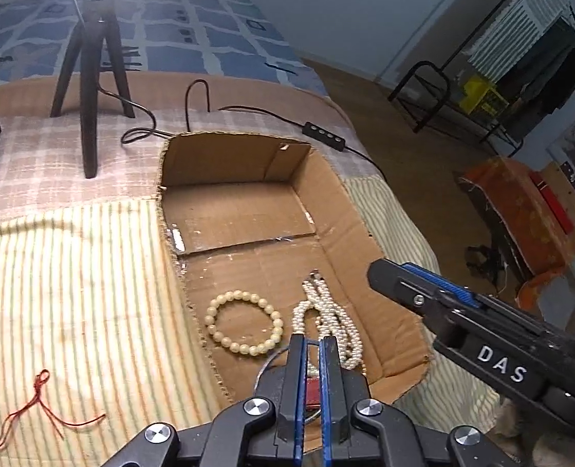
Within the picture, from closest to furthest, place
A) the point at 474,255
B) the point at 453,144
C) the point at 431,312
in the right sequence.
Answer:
the point at 431,312 < the point at 474,255 < the point at 453,144

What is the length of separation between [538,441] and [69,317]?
30.4cm

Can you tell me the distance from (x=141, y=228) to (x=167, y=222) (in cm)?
2.5

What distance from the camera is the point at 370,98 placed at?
1.693 metres

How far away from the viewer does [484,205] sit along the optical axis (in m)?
1.428

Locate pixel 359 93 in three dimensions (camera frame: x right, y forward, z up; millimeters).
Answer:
(395, 1662, 811)

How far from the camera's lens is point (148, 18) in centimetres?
58.0

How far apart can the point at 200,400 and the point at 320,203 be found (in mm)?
226

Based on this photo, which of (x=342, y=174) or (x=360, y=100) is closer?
(x=342, y=174)

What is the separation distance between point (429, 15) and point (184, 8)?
1.632 metres

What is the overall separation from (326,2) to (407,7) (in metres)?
0.524

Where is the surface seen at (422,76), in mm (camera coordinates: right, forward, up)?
(858, 1772, 1055)

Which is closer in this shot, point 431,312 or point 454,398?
point 431,312

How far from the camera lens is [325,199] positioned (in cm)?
32.9

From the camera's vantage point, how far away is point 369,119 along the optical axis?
149.2 centimetres

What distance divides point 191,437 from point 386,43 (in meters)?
2.160

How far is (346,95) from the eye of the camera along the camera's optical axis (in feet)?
5.127

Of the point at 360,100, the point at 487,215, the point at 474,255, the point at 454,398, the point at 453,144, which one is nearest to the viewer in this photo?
the point at 454,398

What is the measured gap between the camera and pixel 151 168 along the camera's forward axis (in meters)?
0.311

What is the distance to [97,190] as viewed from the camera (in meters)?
0.268

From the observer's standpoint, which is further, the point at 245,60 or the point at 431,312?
the point at 245,60

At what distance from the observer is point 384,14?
1494 mm

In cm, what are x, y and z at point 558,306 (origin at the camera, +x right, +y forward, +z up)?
(171.8, 142.8, -41.9)
